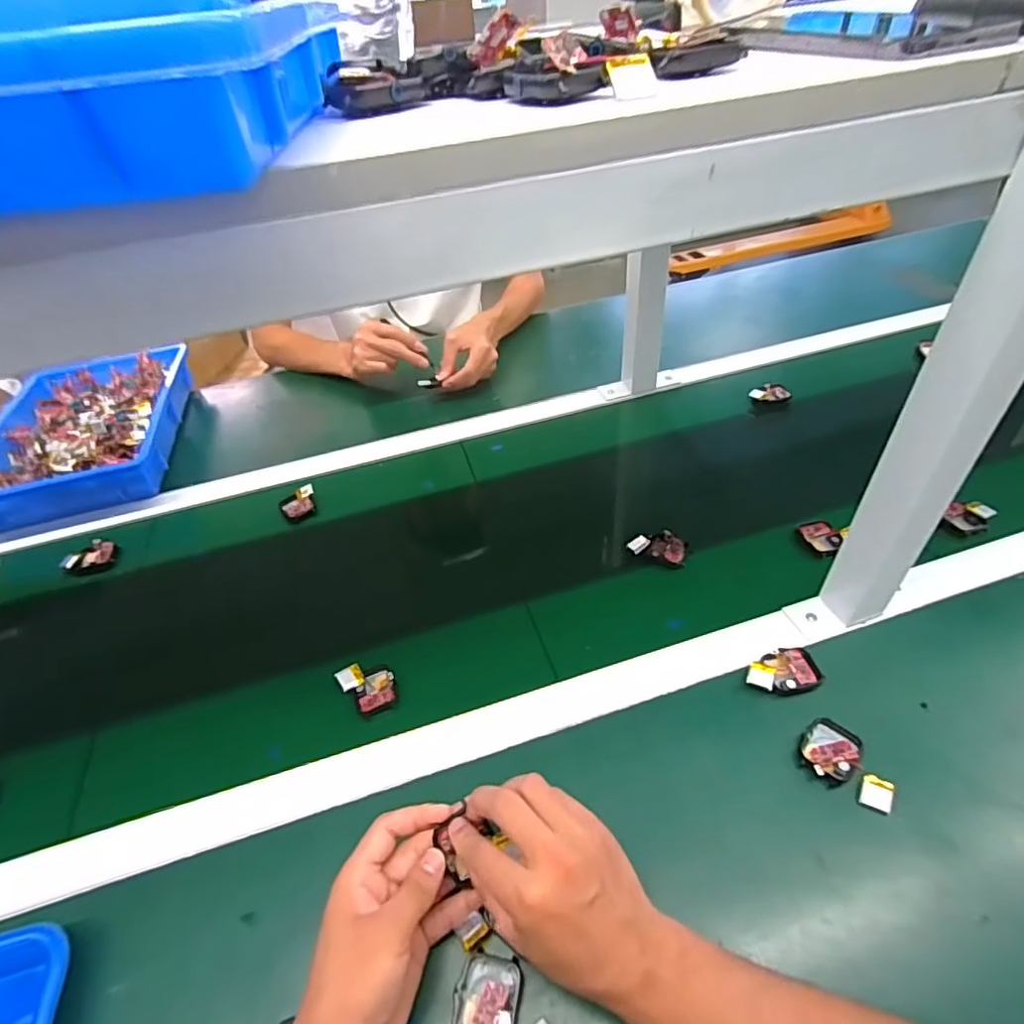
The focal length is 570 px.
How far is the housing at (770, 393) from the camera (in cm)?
80.0
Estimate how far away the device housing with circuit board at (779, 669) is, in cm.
48.1
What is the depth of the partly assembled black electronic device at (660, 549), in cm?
61.3
